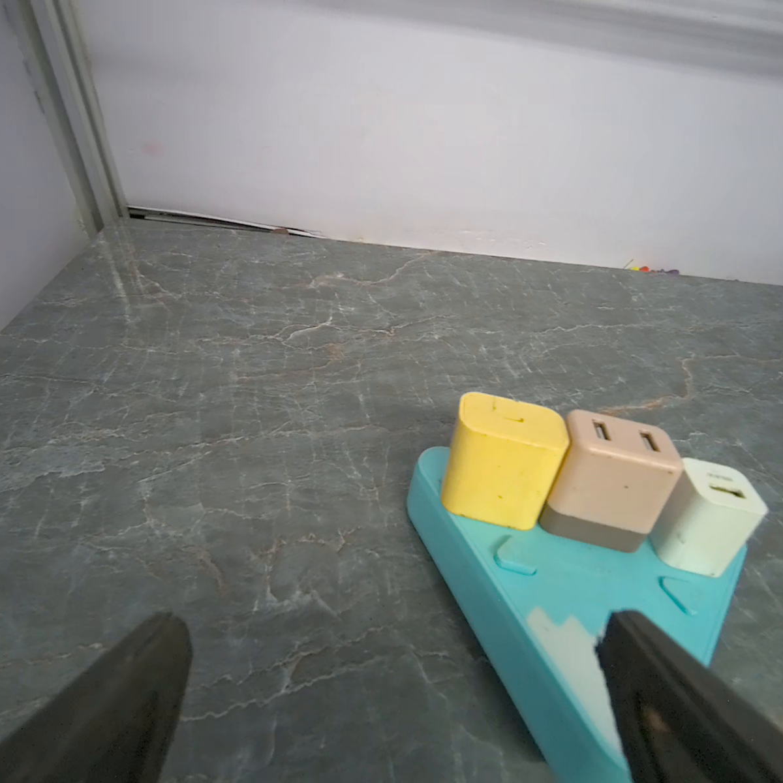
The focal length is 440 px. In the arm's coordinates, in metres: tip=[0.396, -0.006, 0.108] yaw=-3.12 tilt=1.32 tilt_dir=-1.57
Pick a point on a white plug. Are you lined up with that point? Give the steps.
White plug: at (714, 512)
Where the gripper would land if lowered straight down: (362, 748)
Gap right in the image ≈ 0.125 m
Gap up in the image ≈ 0.055 m
Image right, in the arm's axes = (cos(yaw), sin(yaw)) = (cos(-3.12), sin(-3.12)) = (-1.000, -0.022)
Image up, in the arm's axes = (-sin(yaw), cos(yaw)) = (0.022, -1.000)
Move = gap right · image right + gap up · image up = 0.125 · (-1.000, -0.022) + 0.055 · (0.022, -1.000) = (-0.124, -0.058) m
Target = tip + move = (0.396, -0.006) + (-0.124, -0.058) = (0.272, -0.064) m
Length of the move = √((-0.124)² + (-0.058)²) = 0.137 m
Lined up (within 0.02 m)? 0.137 ≥ 0.02, so no
